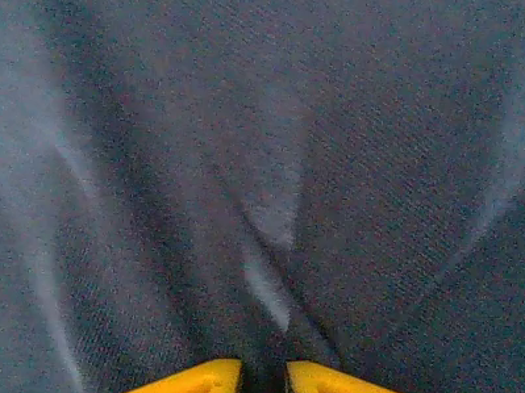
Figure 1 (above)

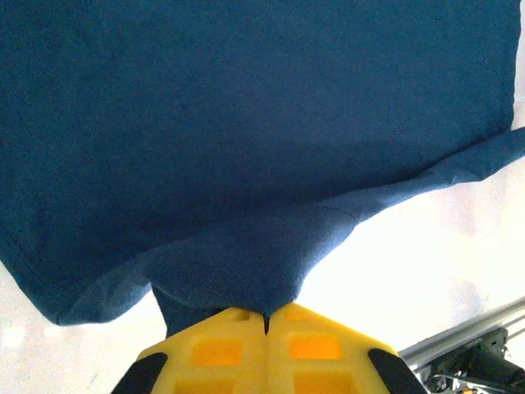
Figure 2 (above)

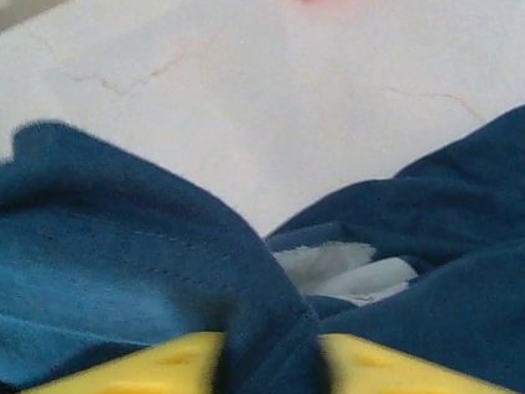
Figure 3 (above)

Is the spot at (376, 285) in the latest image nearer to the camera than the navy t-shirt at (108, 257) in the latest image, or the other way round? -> The navy t-shirt at (108, 257) in the latest image and the spot at (376, 285) in the latest image differ in depth, and the closer of them is the navy t-shirt at (108, 257) in the latest image.
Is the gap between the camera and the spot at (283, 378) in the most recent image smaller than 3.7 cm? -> no
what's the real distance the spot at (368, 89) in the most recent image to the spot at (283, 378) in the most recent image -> As the crow flies, the spot at (368, 89) in the most recent image to the spot at (283, 378) in the most recent image is 39.8 cm.
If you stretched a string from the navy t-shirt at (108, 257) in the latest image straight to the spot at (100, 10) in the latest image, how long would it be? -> The straight-line distance between the navy t-shirt at (108, 257) in the latest image and the spot at (100, 10) in the latest image is 58.3 cm.
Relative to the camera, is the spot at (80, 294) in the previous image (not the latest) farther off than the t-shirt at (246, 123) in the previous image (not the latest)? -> no
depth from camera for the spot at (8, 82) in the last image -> Along the camera's viewing axis, the spot at (8, 82) in the last image is 54.9 cm out.
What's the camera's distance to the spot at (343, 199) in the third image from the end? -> Measured from the camera, the spot at (343, 199) in the third image from the end is 9.3 cm away.
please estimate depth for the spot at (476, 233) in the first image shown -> Judging by eye, the spot at (476, 233) in the first image shown is 8.7 cm from the camera.
